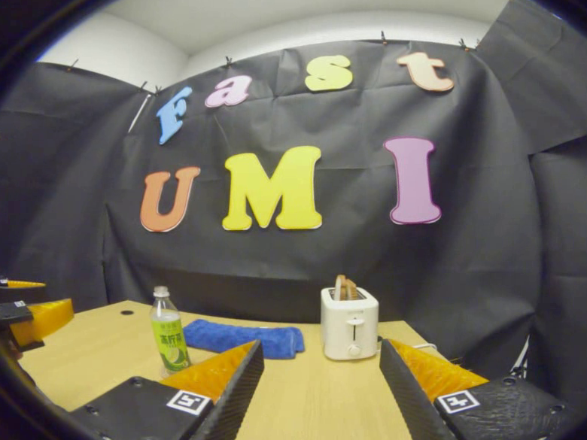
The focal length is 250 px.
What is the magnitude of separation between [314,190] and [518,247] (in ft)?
2.25

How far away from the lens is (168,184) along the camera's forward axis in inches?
38.46

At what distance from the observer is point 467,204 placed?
0.61 metres

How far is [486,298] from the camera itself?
1.780ft

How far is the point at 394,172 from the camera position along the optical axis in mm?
696

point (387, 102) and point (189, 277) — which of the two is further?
point (189, 277)

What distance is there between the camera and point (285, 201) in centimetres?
80.5

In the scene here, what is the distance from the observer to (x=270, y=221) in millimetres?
815

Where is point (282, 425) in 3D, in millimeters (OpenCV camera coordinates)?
(-28, 346, 249)

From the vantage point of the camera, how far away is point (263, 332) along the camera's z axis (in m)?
0.66

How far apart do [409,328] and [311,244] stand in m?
0.43

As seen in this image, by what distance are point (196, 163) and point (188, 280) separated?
0.53 m

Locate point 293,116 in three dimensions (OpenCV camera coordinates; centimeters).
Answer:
(-0.9, -43.9, 85.7)

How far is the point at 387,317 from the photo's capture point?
691 millimetres

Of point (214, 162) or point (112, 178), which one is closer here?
point (214, 162)

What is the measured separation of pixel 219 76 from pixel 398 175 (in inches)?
41.23

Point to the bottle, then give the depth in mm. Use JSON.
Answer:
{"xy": [168, 333], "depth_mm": 367}

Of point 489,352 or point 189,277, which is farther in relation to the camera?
point 189,277
